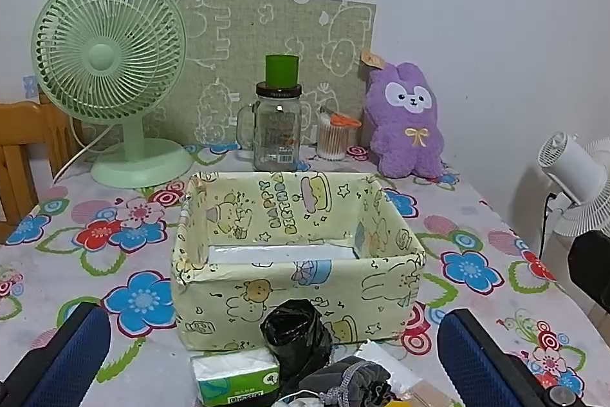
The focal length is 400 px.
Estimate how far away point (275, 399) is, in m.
0.243
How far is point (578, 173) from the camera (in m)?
0.646
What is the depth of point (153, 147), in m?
0.666
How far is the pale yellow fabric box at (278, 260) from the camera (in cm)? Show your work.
Physical size ≈ 19.1 cm
Edge pixels: (171, 261), (424, 260)
Size in pixels = √((424 − 171)² + (261 − 260)²) = 253 px
Depth = focal length × physical size / size in pixels = 400 × 19.1 / 253 = 30.2 cm
